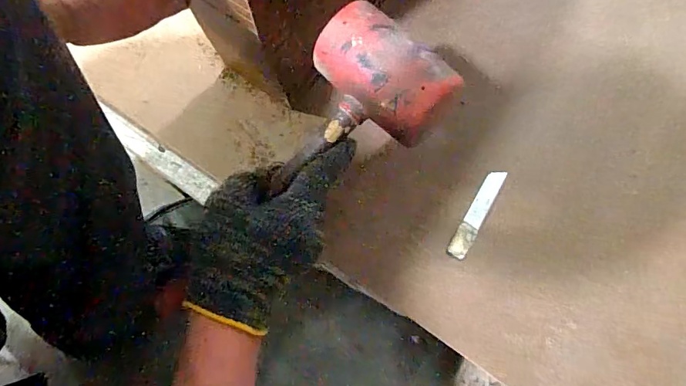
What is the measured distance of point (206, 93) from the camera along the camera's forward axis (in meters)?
0.492

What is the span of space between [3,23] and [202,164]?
9.80 inches

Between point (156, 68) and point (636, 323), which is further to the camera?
point (156, 68)

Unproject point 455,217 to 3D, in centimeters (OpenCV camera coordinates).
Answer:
(11.2, 2.4, 43.2)

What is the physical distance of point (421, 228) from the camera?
0.434 m

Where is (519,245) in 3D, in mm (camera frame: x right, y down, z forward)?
(175, 51, 426)

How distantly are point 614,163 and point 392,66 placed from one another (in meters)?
0.293

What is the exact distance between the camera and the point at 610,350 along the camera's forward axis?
38.8 cm

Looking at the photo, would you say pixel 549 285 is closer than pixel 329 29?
No

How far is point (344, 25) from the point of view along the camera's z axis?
1.012 ft

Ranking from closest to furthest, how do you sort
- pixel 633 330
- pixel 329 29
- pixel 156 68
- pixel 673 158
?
pixel 329 29
pixel 633 330
pixel 673 158
pixel 156 68

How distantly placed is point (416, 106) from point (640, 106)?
0.331 m

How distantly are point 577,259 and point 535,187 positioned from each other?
0.261 feet

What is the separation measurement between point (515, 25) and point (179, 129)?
0.405 meters

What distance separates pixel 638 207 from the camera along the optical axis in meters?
0.430

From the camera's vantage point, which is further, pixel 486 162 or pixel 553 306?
pixel 486 162

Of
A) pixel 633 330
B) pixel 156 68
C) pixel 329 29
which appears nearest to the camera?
pixel 329 29

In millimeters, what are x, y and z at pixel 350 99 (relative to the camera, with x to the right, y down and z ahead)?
(5, -70, 322)

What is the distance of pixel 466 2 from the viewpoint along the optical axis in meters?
0.494

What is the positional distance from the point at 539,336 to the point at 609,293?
78mm

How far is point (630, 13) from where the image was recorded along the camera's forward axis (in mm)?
519

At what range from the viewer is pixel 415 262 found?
0.427 metres

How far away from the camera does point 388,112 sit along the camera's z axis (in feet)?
1.007
